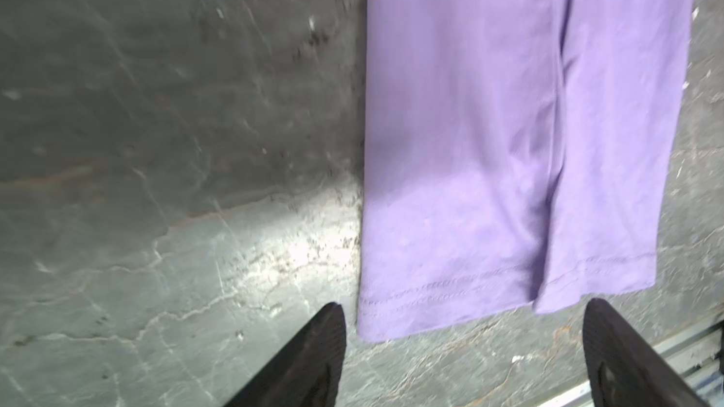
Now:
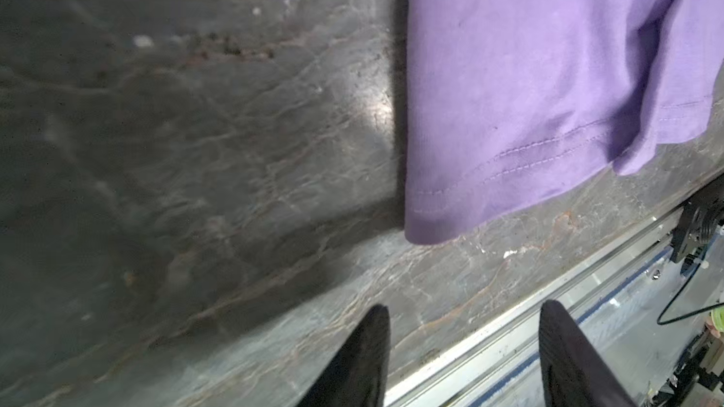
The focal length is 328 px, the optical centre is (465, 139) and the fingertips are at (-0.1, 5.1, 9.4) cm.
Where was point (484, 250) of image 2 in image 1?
[495, 353]
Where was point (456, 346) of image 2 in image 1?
out of view
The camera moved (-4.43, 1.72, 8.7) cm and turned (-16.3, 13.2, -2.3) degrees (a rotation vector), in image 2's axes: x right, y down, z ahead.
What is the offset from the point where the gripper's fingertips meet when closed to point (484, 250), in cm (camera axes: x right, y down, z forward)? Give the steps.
Same point in image 1: (495, 353)
Lens distortion: small
Corrected for the turn = (495, 353) rotated by (16.3, -13.2, 2.3) degrees = (414, 238)
Shift in x = 414 − 484 = -70 px
Pixels from centre = 414 − 465 = -51 px
Depth = (focal length × move right − pixels from centre × move ahead) / shift = (328 × (-4.43) − (-51) × 8.7) / (-70) = (-1453.04 − (-443.7)) / (-70) = -1009.34 / (-70) = 14.4 cm
Right of the camera ≈ 0.9 cm
Down from the camera ≈ 4.6 cm
From the fingertips = (right, down, depth) − fingertips = (0.9, 4.6, 14.4) − (-0.1, 5.1, 9.4) = (1.0, -0.5, 5.0) cm
Between the fingers? no
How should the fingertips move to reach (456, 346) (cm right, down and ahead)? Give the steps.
Same point in image 1: out of view, so can't triangulate
Depth ≈ 15.9 cm
Right of the camera ≈ -0.4 cm
Down from the camera ≈ 9.5 cm
From the fingertips = (right, down, depth) − fingertips = (-0.4, 9.5, 15.9) − (-0.1, 5.1, 9.4) = (-0.3, 4.4, 6.5) cm
Between the fingers? no
